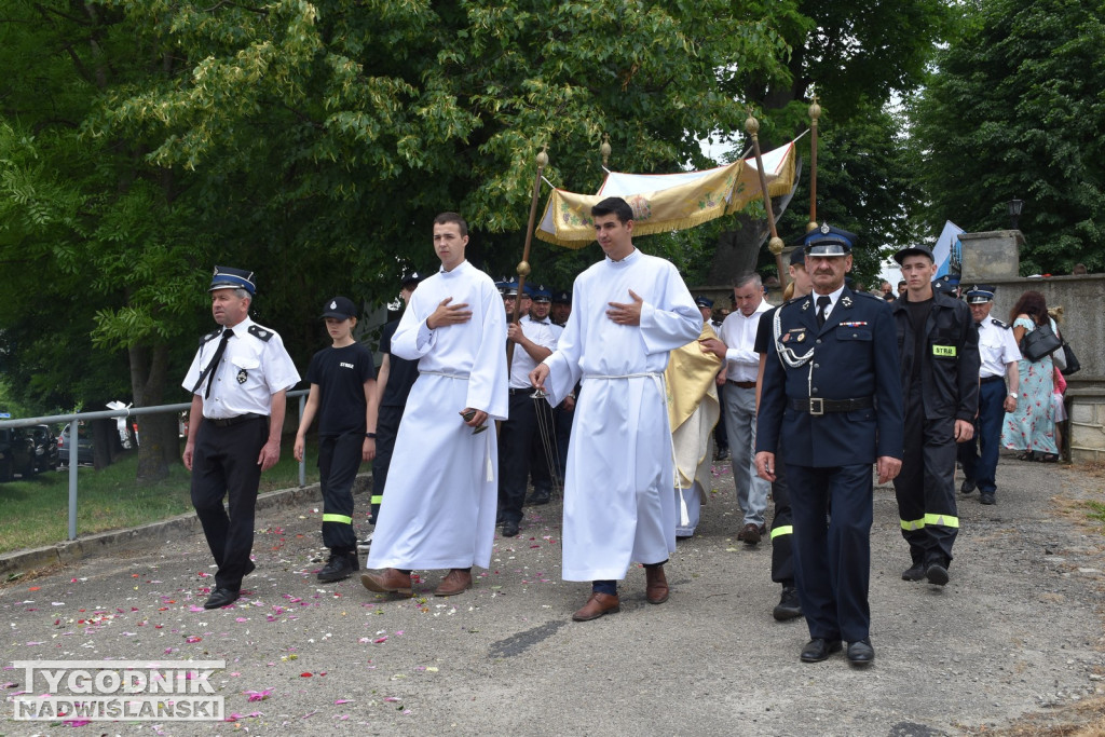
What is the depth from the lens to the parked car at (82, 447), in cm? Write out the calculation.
Opposite edges: (79, 422), (79, 465)
Physical size across the view ≈ 33.7 cm
Apparent size = 465 - 422 = 43 px
Focal length ≈ 1160 px
Depth = focal length * physical size / apparent size = 1160 * 33.7 / 43 = 909.1 cm
